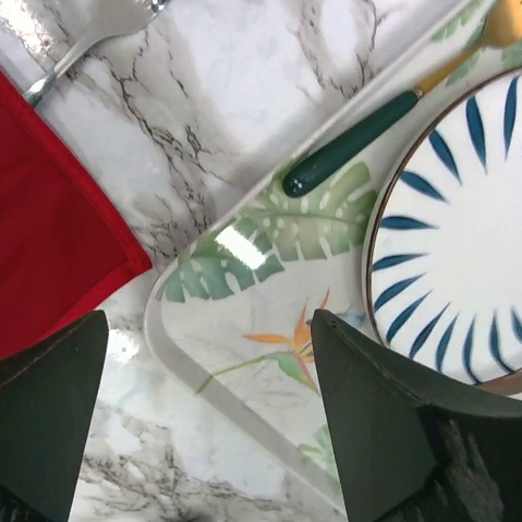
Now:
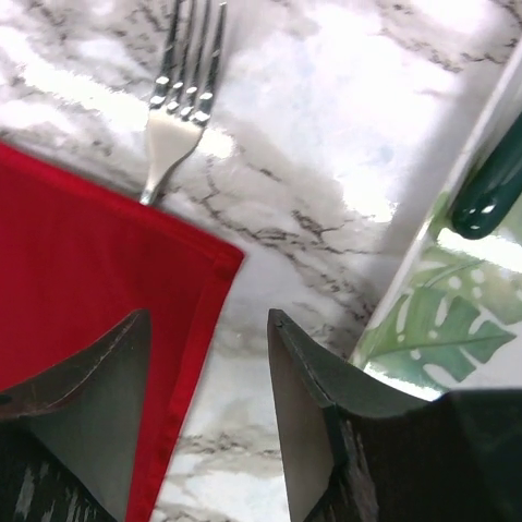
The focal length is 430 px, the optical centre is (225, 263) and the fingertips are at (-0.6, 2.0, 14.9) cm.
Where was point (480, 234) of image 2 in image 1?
[295, 195]
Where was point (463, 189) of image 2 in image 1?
[297, 163]
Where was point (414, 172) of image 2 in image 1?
[273, 138]
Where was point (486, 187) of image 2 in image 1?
[310, 168]
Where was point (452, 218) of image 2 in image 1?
[283, 179]
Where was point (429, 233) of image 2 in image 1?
[269, 182]
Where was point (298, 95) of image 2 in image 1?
[227, 41]
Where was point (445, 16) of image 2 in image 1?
[331, 48]
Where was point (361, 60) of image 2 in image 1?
[276, 43]
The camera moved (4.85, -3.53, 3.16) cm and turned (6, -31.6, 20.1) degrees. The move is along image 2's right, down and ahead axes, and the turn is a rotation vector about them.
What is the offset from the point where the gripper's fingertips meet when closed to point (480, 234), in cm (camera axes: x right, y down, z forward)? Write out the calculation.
Match in image 1: (295, 195)
Lens distortion: small
With the camera's turn undone = (295, 195) rotated by (-6, 31.6, -20.1) degrees = (555, 154)
Disparity in y = 154 - 234 = -80 px
Pixels from centre = 154 - 263 = -109 px
Depth = (focal length · move down - pixels from centre · move ahead) / disparity = (430 · (-3.53) - (-109) · 3.16) / (-80) = (-1517.9 - (-344.44)) / (-80) = -1173.46 / (-80) = 14.7 cm
Right of the camera = (x - centre x) · depth / focal length = (480 - 225) · 14.7 / 430 = 8.7 cm
Down from the camera = (y - centre y) · depth / focal length = (234 - 263) · 14.7 / 430 = -1.0 cm
Offset = (right, down, depth) - fingertips = (8.7, -1.0, 14.7) - (-0.6, 2.0, 14.9) = (9.3, -3.0, -0.2) cm
Would the fingertips close on that exact spot? no
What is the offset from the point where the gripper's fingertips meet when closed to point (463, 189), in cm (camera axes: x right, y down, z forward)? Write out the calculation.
Match in image 1: (297, 163)
Lens distortion: small
With the camera's turn undone = (297, 163) rotated by (-6, 31.6, -20.1) degrees = (540, 118)
Disparity in x = 540 - 463 = 77 px
Pixels from centre = 540 - 225 = 315 px
Depth = (focal length · move right - pixels from centre · move ahead) / disparity = (430 · 4.85 - 315 · 3.16) / 77 = (2085.5 - 995.4) / 77 = 1090.1 / 77 = 14.2 cm
Right of the camera = (x - centre x) · depth / focal length = (463 - 225) · 14.2 / 430 = 7.9 cm
Down from the camera = (y - centre y) · depth / focal length = (189 - 263) · 14.2 / 430 = -2.4 cm
Offset = (right, down, depth) - fingertips = (7.9, -2.4, 14.2) - (-0.6, 2.0, 14.9) = (8.5, -4.4, -0.7) cm
Would the fingertips close on that exact spot? no
